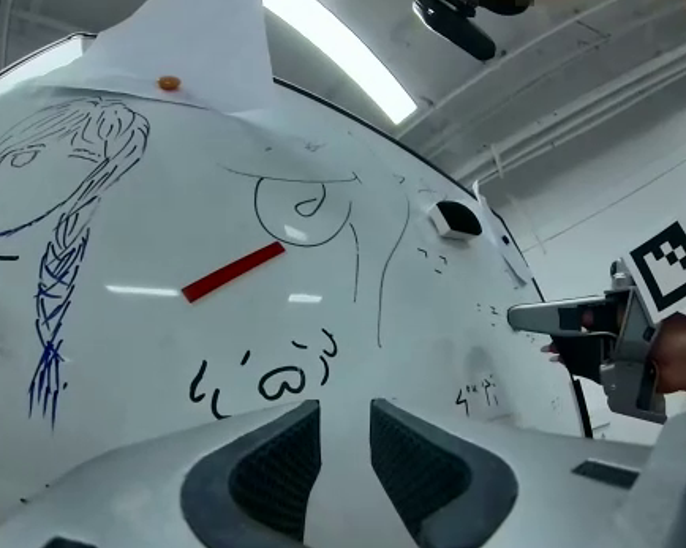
<question>delta depth point (358, 334) vs the whiteboard @ (146, 338)?</question>
<answer>About 76 millimetres</answer>
<question>Could you estimate how far point (384, 213) is from the camera?</question>
<answer>About 293 millimetres</answer>
<question>Which one's further back, point (509, 206) or point (539, 299)?</question>
<answer>Point (509, 206)</answer>
<question>Depth reading at point (533, 245)?</question>
<answer>About 1840 millimetres</answer>
